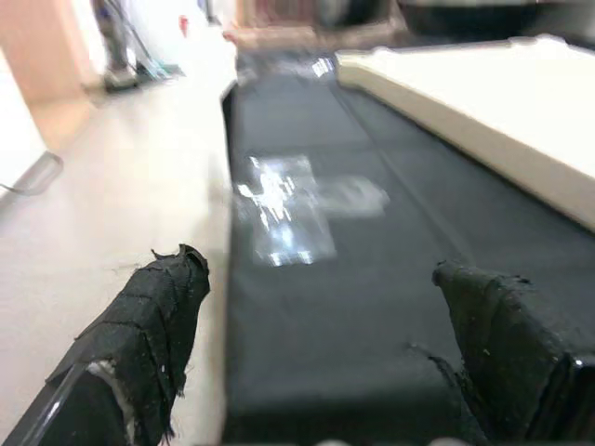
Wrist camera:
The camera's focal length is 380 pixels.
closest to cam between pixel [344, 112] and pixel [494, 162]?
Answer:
Pixel [494, 162]
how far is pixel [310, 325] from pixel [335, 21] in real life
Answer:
41.8 in
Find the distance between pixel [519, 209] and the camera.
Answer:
10.9 in
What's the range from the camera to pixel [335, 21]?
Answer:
41.4 in
